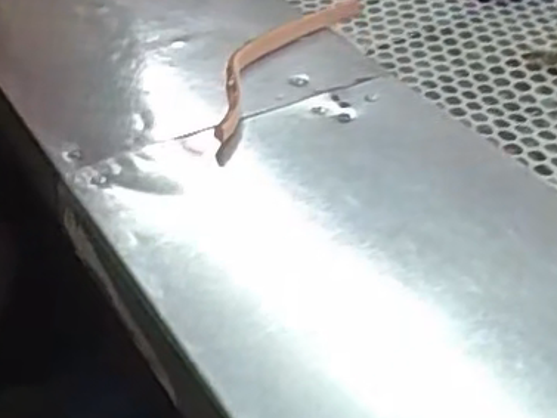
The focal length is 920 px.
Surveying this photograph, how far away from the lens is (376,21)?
73.4cm

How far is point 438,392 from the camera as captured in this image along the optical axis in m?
0.42

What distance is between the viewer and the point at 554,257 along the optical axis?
0.47m

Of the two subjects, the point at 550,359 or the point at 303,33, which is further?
the point at 303,33

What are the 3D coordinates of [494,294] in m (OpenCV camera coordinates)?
(0.103, 0.041, 0.449)

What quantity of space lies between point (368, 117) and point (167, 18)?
7.39 inches

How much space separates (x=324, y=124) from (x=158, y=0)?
0.20 m

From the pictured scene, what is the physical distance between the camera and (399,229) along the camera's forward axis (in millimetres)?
487

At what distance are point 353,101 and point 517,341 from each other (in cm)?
22.6

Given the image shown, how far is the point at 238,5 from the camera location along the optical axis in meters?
0.70

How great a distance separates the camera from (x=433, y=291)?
45.8cm

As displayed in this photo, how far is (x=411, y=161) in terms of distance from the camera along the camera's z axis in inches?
21.66

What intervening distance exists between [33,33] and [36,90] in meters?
0.11

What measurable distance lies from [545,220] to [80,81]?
32.2cm

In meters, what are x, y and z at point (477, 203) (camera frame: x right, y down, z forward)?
(0.109, -0.003, 0.513)

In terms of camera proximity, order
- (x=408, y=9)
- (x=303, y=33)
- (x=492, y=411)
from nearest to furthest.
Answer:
(x=492, y=411) < (x=303, y=33) < (x=408, y=9)

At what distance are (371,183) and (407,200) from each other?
0.02m

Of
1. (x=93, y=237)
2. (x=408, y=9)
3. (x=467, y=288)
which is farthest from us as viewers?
(x=408, y=9)

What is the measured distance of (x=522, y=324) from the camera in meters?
0.43

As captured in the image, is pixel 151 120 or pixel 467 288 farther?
pixel 151 120

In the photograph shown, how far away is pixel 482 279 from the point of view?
45.7 cm

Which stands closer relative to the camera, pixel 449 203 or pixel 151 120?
pixel 449 203

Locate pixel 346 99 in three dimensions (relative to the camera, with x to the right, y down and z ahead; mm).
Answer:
(44, -71, 602)
